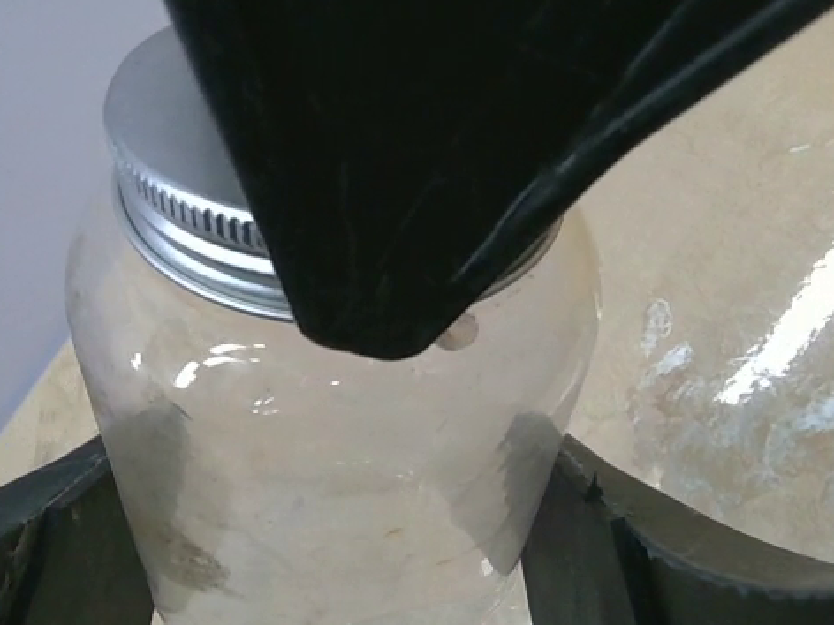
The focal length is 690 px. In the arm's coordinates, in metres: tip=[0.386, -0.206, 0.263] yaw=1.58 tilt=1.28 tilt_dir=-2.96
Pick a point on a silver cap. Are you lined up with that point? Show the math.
Silver cap: at (182, 205)
Spot straight below the gripper: (590, 518)
Offset right in the picture ≈ 0.035 m (as if seen from straight overhead; perspective puts the point's pixel left of the landing spot)
Offset up in the picture ≈ -0.002 m
Picture right, in the arm's axes = (cos(yaw), sin(yaw)) = (cos(1.58), sin(1.58)) = (-0.009, 1.000)
Picture up, in the arm's axes = (-sin(yaw), cos(yaw)) = (-1.000, -0.009)
Move = offset right · picture right + offset up · picture up = 0.035 · (-0.009, 1.000) + (-0.002) · (-1.000, -0.009) = (0.002, 0.035) m
Target = tip + move = (0.386, -0.206) + (0.002, 0.035) = (0.388, -0.171) m
Length of the move = √(0.002² + 0.035²) = 0.035 m
Lined up (within 0.02 m)? 0.035 ≥ 0.02, so no
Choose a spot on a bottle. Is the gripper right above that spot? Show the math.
Bottle: at (331, 505)
Spot straight below the gripper: (590, 518)
Offset right in the picture ≈ 0.031 m (as if seen from straight overhead; perspective puts the point's pixel left of the landing spot)
Offset up in the picture ≈ -0.024 m
Picture right, in the arm's axes = (cos(yaw), sin(yaw)) = (cos(1.58), sin(1.58)) = (-0.009, 1.000)
Picture up, in the arm's axes = (-sin(yaw), cos(yaw)) = (-1.000, -0.009)
Move = offset right · picture right + offset up · picture up = 0.031 · (-0.009, 1.000) + (-0.024) · (-1.000, -0.009) = (0.024, 0.031) m
Target = tip + move = (0.386, -0.206) + (0.024, 0.031) = (0.410, -0.175) m
Length of the move = √(0.024² + 0.031²) = 0.039 m
Lined up (within 0.02 m)? 0.039 ≥ 0.02, so no
